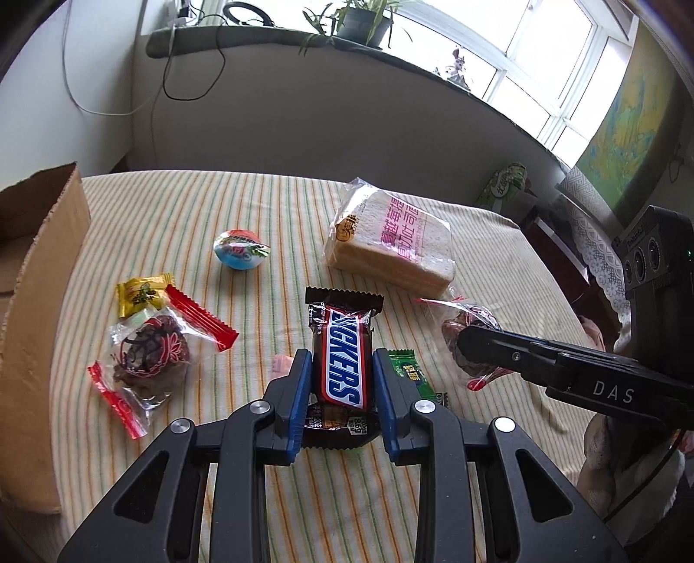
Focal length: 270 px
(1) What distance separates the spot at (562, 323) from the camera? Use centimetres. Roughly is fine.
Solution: 27
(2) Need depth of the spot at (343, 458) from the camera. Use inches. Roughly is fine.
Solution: 5
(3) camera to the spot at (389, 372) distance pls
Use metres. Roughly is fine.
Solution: 0.09
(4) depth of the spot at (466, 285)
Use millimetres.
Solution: 256
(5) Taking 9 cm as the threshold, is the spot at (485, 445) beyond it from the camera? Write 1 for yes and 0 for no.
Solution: 0
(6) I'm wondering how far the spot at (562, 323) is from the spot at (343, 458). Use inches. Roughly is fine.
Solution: 13
